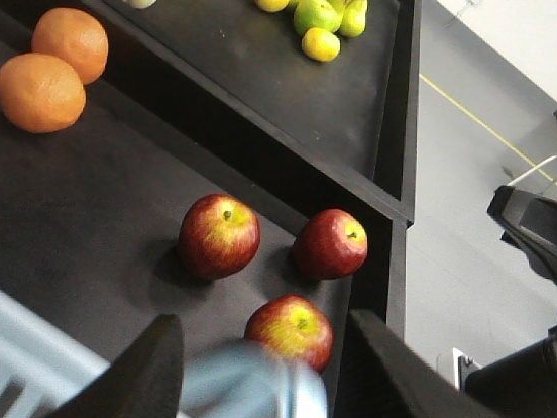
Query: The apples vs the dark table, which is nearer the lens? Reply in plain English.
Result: The apples is closer to the camera.
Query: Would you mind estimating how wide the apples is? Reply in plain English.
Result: Just about 0.073 meters.
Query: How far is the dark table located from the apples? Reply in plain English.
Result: It's about 0.150 meters.
